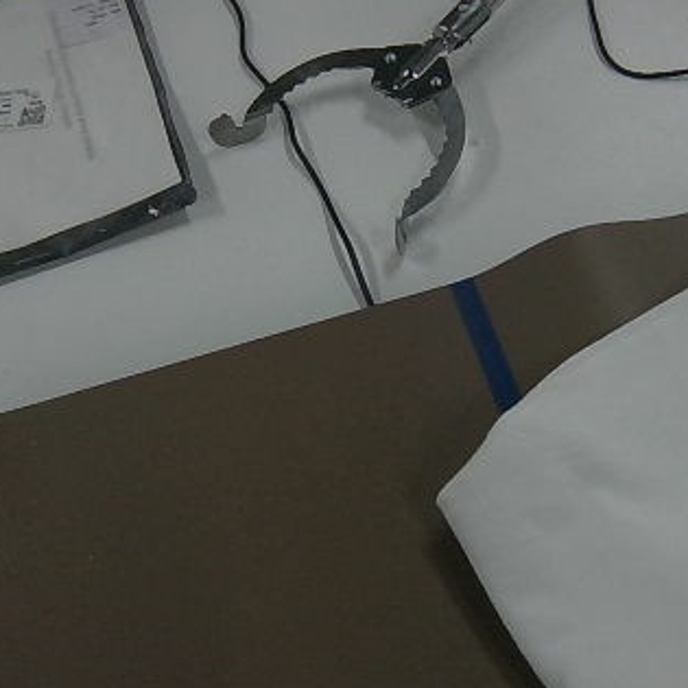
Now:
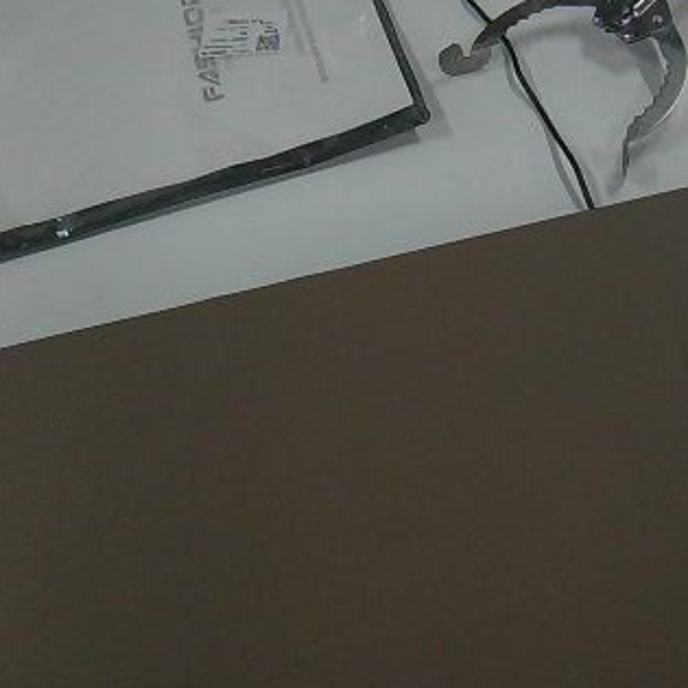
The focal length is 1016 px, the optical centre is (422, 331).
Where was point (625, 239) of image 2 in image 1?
[351, 357]
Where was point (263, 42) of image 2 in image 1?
[27, 116]
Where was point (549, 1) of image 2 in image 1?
[325, 63]
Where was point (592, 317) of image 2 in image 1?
[310, 452]
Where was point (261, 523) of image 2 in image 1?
out of view
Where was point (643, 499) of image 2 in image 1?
[348, 670]
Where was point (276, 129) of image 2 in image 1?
[34, 215]
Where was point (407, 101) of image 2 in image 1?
[174, 179]
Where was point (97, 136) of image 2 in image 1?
out of view
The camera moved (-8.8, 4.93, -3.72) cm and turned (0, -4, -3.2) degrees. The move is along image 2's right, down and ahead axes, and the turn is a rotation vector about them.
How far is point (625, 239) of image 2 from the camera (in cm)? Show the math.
Same point in image 1: (351, 357)
Lens distortion: small
Without the rotation = (351, 357) rotated by (0, 4, 3.2) degrees = (421, 355)
Shift in x = 421 - 625 = -204 px
Pixels from centre = 421 - 422 = -1 px
Depth = (focal length × move right - pixels from centre × move ahead) / shift = (1016 × (-8.8) - (-1) × (-3.72)) / (-204) = (-8940.8 - 3.72) / (-204) = -8944.52 / (-204) = 43.8 cm
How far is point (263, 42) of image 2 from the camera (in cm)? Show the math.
Same point in image 1: (27, 116)
Lens distortion: small
Without the rotation = (27, 116) rotated by (0, 4, 3.2) degrees = (119, 102)
Shift in x = 119 - 263 = -144 px
Pixels from centre = 119 - 422 = -303 px
Depth = (focal length × move right - pixels from centre × move ahead) / shift = (1016 × (-8.8) - (-303) × (-3.72)) / (-144) = (-8940.8 - 1127.16) / (-144) = -10067.96 / (-144) = 69.9 cm
